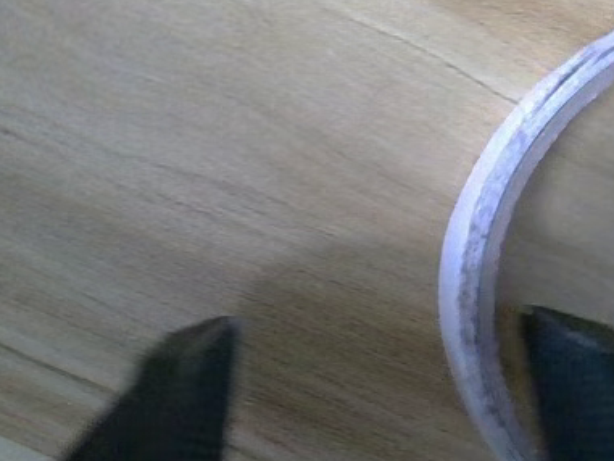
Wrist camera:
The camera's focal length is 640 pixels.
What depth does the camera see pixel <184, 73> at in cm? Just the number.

10.6

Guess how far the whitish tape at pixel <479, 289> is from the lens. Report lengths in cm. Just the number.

9.4

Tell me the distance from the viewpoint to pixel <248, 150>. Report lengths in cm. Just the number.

10.6

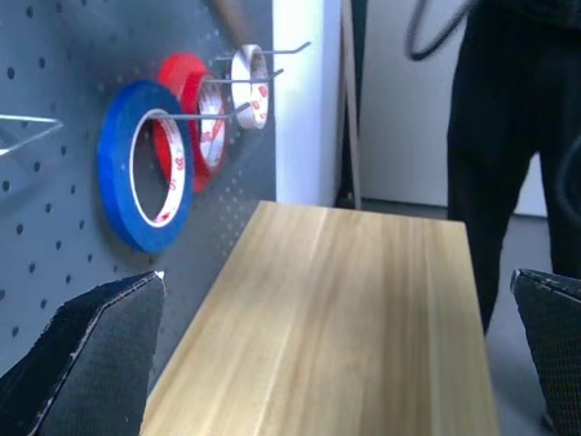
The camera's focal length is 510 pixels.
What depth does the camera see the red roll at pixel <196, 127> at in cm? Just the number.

42.5

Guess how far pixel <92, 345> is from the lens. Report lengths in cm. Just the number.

7.0

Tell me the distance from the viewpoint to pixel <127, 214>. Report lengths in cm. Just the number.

32.9

